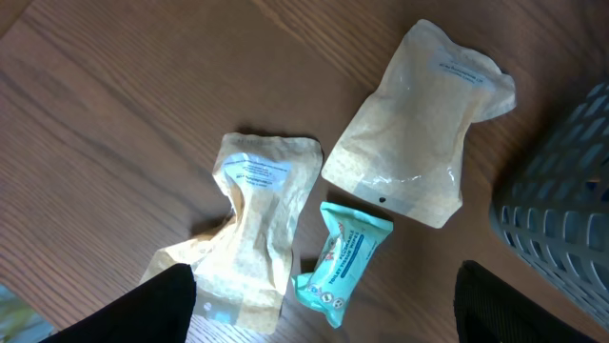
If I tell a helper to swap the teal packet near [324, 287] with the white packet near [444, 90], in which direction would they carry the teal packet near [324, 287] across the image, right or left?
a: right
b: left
a
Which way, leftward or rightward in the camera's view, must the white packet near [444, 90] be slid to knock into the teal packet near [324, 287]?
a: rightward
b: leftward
b
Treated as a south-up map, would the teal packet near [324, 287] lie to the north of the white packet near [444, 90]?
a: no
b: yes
b
